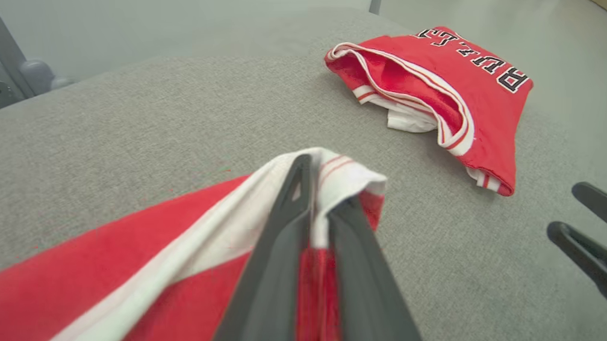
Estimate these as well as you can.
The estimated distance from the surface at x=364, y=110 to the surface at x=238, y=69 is 12.8 centimetres.
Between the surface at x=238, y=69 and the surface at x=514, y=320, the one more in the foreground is the surface at x=514, y=320.
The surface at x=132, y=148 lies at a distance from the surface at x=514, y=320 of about 27.7 centimetres.
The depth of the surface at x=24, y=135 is 19.4 centimetres.
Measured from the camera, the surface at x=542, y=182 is 24.8 centimetres away.
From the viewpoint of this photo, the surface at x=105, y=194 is 18.6 centimetres away.
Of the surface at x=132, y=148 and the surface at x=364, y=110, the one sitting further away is the surface at x=364, y=110.
